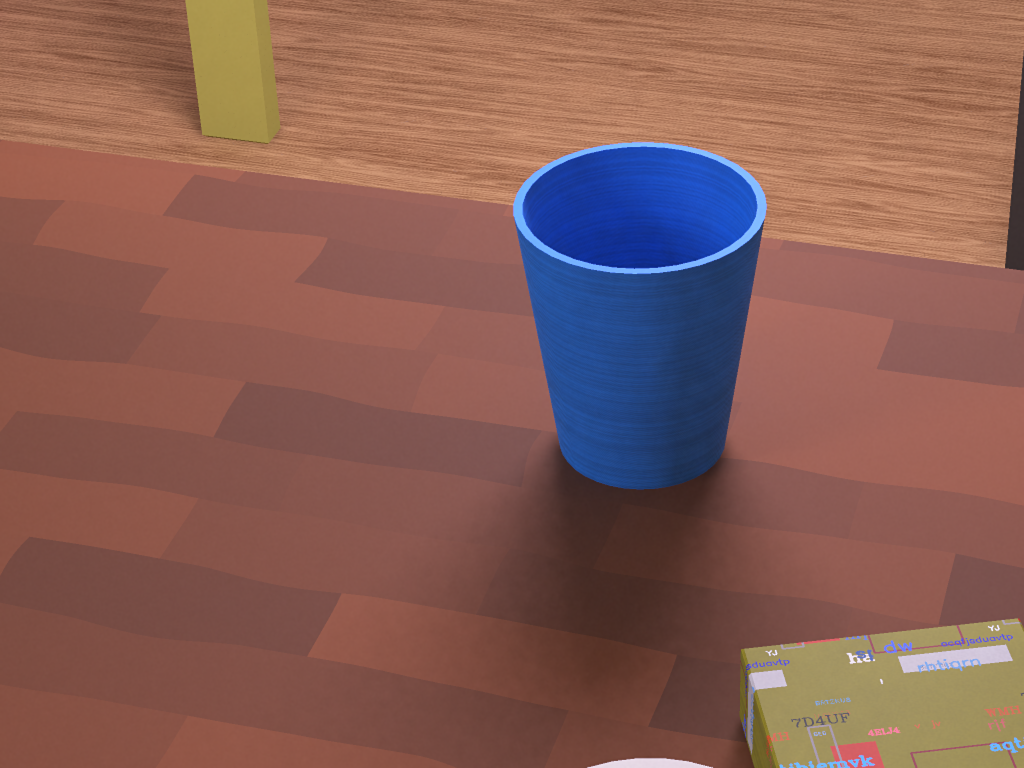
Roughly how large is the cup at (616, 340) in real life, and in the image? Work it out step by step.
True span ≈ 11.8 cm
Endpoints: (592, 479), (651, 143)
Apparent span = √((651 - 592)² + (479 - 143)²) = 341 px
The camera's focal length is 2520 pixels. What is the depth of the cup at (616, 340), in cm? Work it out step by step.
Depth = focal length × true span / apparent span = 2520 × 11.8 / 341 = 87.2 cm
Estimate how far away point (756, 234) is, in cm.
82.2
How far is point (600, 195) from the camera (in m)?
0.876
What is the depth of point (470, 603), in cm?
82.3
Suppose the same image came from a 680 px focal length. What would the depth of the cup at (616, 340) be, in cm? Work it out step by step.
Depth = focal length × true span / apparent span = 680 × 11.8 / 341 = 23.5 cm
